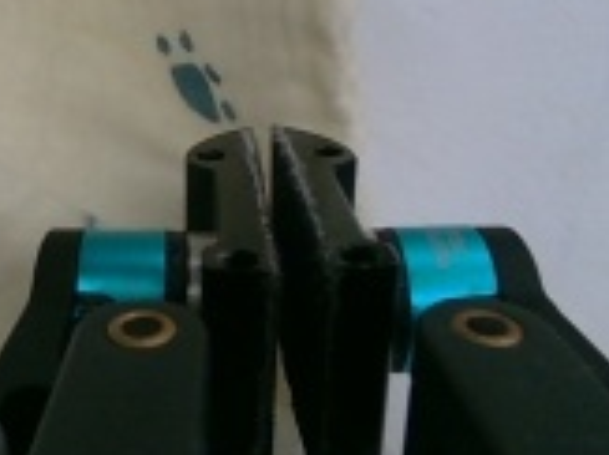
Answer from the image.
What distance is there between the spot at (371, 449) and the spot at (562, 184)? (Unit: m) Format: JSON -> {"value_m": 0.089}
Distance, the spot at (132, 27) to the spot at (517, 113)? (Unit: m) Format: JSON -> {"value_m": 0.076}
Estimate the camera's range to the spot at (390, 46). (Unit: m) Format: JSON -> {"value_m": 0.163}
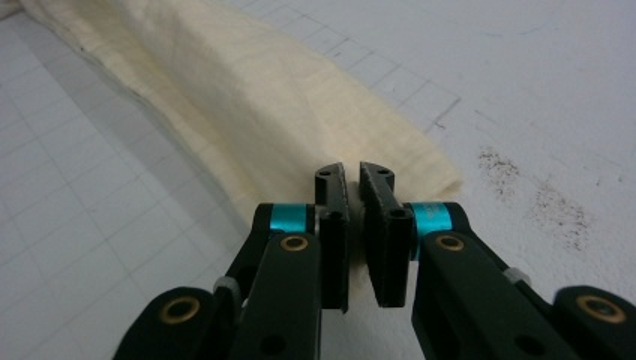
What distance is there between the spot at (180, 182) and the cloth at (248, 98)? (Unit: m) Format: JSON -> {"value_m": 0.053}
Distance, the spot at (210, 123) to the spot at (138, 149)? (Unit: m) Format: JSON -> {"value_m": 0.045}
Estimate the camera's range to the cloth at (248, 98). (Unit: m) Format: JSON -> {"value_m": 0.119}
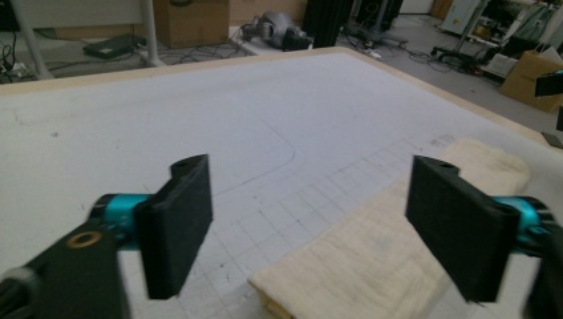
What distance is there between the spot at (363, 45) and the spot at (247, 174)? (Unit: m) Format: JSON -> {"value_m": 3.201}
Distance, the spot at (227, 92) to the spot at (113, 31)? (Unit: m) Format: JSON -> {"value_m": 2.332}
Estimate the camera's range to the spot at (36, 13). (Unit: m) Format: JSON -> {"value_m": 1.365}
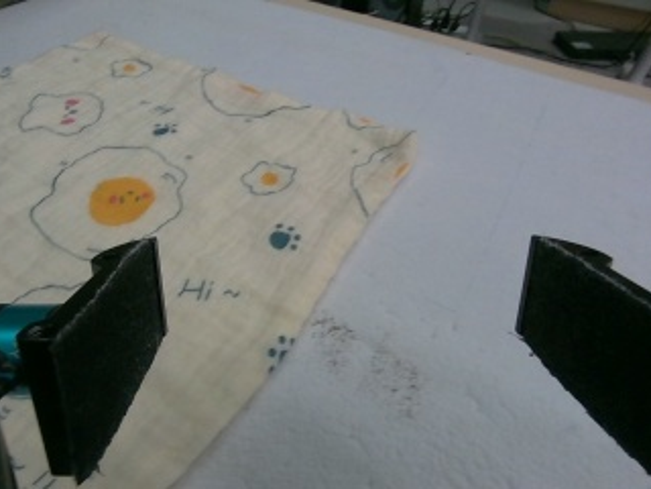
What distance is there between the cloth at (70, 172) and the spot at (564, 33)? (Unit: m) Format: JSON -> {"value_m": 2.286}
Distance, the spot at (88, 428) to the spot at (566, 161)? (Unit: m) Format: JSON -> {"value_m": 0.286}
Estimate the camera's range to the spot at (564, 33). (Unit: m) Format: JSON -> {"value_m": 1.987}
